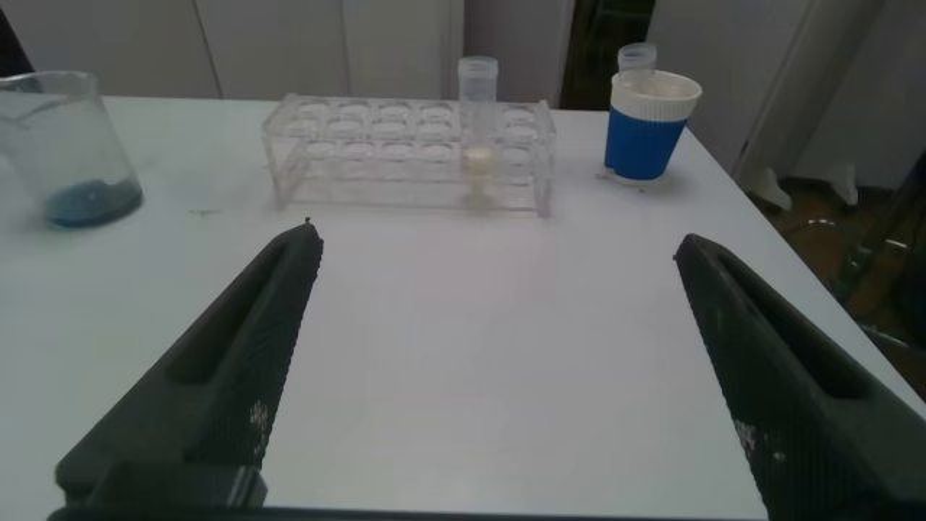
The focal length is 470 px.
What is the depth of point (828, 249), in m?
1.510
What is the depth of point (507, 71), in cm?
123.0
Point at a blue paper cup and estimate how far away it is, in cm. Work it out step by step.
Position in the image: (654, 103)
Opposite edges: (647, 181), (658, 72)
Size in pixels = sqrt((658 - 647)**2 + (181 - 72)**2) = 110 px
True size ~ 9.9 cm
Distance from the camera = focal length * true size / size in pixels = 470 * 9.9 / 110 = 42.3 cm
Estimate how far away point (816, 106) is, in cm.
159.2
